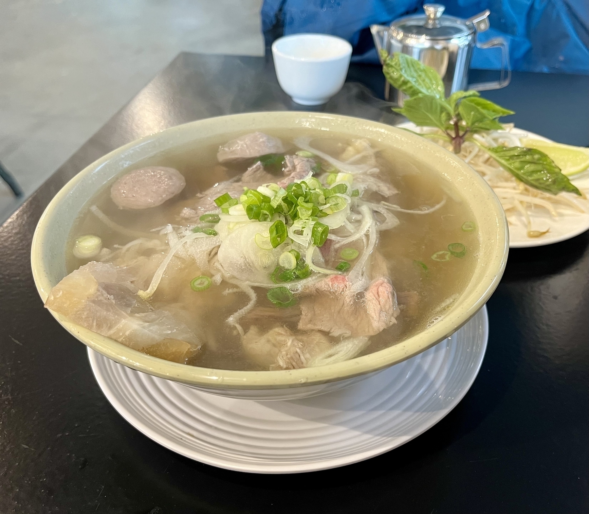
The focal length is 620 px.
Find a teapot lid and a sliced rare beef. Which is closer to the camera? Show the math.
Teapot lid: pixel (432, 25), depth ≈ 60.2 cm
Sliced rare beef: pixel (348, 308), depth ≈ 31.0 cm
Depths: 31.0 < 60.2
Closer to the camera: sliced rare beef
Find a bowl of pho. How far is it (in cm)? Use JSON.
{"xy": [271, 253], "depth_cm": 32.3}
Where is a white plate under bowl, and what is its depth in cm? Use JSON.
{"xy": [303, 418], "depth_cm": 29.4}
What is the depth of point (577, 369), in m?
0.34
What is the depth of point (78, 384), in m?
0.33
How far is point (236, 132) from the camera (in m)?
0.43
